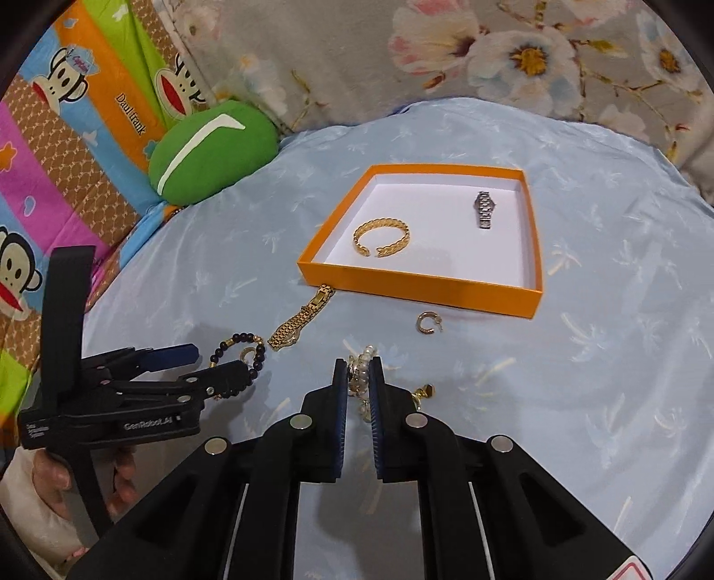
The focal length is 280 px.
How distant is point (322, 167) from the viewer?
1.454 feet

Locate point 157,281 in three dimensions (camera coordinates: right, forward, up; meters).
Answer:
(-0.333, 0.368, 0.031)

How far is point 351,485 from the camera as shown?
14.4cm

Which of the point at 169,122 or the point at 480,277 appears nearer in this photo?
the point at 480,277

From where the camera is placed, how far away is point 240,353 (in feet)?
0.765

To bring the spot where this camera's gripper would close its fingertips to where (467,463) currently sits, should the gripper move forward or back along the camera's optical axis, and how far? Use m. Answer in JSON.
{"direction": "back", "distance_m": 0.070}

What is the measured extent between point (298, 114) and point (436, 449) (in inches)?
28.25

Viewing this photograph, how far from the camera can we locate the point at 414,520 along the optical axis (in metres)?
0.121

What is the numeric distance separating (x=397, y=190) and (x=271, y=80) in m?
0.464

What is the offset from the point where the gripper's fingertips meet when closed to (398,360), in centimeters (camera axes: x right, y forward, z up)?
(2.8, 6.6, -0.7)

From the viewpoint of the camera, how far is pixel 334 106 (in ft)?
1.684

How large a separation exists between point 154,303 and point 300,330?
27.5 centimetres

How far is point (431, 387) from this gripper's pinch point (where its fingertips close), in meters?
0.067

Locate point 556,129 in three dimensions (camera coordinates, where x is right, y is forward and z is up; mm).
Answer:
(339, 312, 293)

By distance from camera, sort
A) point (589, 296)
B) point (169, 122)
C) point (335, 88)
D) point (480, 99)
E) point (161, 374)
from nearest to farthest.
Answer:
1. point (589, 296)
2. point (161, 374)
3. point (480, 99)
4. point (335, 88)
5. point (169, 122)

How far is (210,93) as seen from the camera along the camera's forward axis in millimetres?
536

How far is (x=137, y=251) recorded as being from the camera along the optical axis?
19.78 inches

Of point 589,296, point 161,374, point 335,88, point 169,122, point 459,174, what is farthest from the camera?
point 169,122

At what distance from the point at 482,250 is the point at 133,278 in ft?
1.958

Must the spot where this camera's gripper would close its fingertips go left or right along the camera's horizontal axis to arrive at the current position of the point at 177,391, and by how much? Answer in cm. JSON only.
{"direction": "left", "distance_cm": 9.5}

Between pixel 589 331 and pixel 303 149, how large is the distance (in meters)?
0.563

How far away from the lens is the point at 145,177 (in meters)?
0.518

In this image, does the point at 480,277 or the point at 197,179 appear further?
the point at 197,179

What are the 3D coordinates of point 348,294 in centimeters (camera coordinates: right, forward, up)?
(-0.9, 24.9, 0.5)

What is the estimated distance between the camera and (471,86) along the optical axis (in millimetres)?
373

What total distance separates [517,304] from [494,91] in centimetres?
45.4
